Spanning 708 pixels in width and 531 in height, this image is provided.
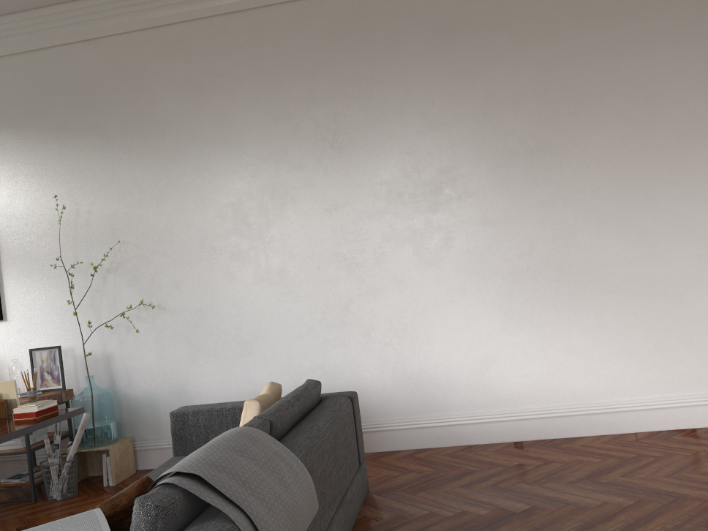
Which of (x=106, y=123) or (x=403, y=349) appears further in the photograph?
(x=106, y=123)

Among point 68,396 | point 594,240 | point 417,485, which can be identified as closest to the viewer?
point 417,485

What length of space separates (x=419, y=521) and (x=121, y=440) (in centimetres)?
283

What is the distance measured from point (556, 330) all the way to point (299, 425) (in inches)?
96.4

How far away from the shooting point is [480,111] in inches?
198

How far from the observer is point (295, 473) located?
2.56 m

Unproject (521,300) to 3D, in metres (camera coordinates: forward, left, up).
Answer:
(4.95, -1.29, -0.27)

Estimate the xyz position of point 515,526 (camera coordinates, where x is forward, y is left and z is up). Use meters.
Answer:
(3.30, -0.83, -1.34)

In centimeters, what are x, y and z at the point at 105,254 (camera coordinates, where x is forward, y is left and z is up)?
(523, 200, 9)

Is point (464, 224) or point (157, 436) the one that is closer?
point (464, 224)

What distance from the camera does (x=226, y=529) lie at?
1.93 m

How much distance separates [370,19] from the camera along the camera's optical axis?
17.0 feet

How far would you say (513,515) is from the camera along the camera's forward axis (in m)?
3.45

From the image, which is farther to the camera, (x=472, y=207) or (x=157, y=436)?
(x=157, y=436)

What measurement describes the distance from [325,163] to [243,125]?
750 millimetres

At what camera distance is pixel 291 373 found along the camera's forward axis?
5.24m

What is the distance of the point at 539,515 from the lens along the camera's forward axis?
3407mm

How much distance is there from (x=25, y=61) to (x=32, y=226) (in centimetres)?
142

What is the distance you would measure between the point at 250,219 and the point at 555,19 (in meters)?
2.81

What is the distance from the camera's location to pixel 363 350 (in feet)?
16.9

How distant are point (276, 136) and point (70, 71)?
6.27 feet

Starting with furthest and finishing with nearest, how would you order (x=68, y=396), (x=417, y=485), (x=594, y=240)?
(x=68, y=396), (x=594, y=240), (x=417, y=485)

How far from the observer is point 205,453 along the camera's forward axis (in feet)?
7.52
